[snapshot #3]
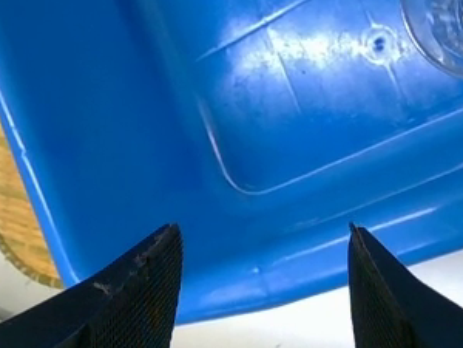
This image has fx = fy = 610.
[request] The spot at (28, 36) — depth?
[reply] about 372 mm
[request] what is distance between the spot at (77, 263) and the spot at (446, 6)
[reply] about 254 mm
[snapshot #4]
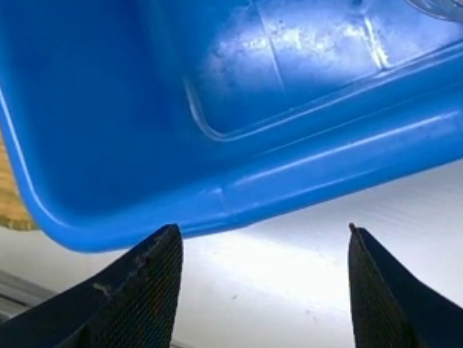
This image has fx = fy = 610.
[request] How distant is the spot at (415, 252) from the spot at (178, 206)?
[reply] about 178 mm
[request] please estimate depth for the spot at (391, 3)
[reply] about 378 mm
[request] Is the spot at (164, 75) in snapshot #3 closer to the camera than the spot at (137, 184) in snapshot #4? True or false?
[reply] false
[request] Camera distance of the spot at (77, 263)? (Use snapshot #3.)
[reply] about 350 mm
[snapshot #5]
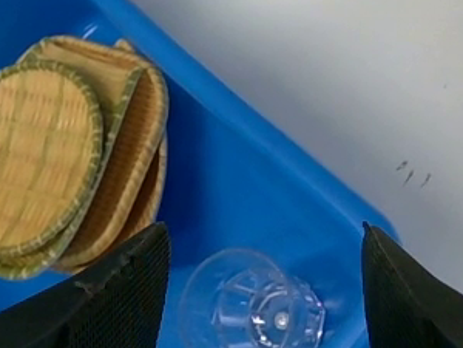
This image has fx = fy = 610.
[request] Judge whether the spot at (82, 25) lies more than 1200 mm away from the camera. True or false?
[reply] false
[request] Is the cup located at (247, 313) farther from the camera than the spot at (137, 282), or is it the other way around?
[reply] the cup located at (247, 313)
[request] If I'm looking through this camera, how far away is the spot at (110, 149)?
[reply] about 510 mm
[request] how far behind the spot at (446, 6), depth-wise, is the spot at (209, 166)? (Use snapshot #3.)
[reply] about 117 mm
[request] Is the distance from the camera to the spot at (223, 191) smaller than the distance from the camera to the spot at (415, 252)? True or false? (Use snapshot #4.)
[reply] true
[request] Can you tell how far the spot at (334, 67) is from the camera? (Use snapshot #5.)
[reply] about 519 mm
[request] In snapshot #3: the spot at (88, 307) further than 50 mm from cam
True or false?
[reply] true
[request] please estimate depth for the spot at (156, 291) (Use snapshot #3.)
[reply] about 123 mm
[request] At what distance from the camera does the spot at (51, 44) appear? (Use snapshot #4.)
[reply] about 378 mm
